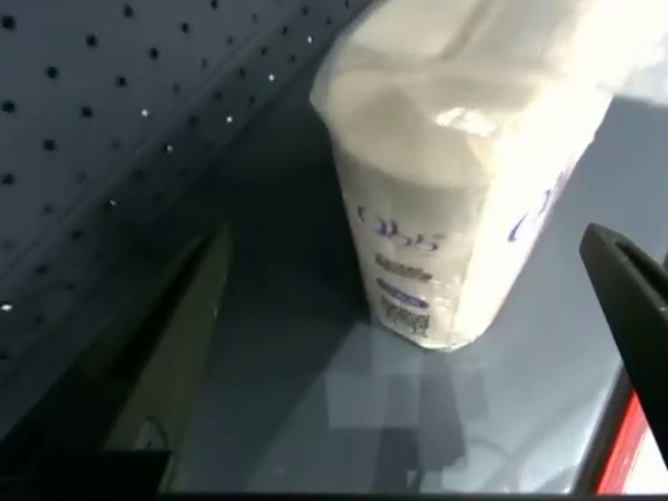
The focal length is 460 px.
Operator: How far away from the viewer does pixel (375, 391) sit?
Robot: I'd say 24.0 cm.
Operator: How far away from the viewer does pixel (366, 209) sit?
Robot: I'd say 13.3 cm.
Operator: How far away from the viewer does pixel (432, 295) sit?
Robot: I'd say 16.7 cm.
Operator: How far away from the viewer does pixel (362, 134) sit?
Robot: I'd say 11.2 cm.
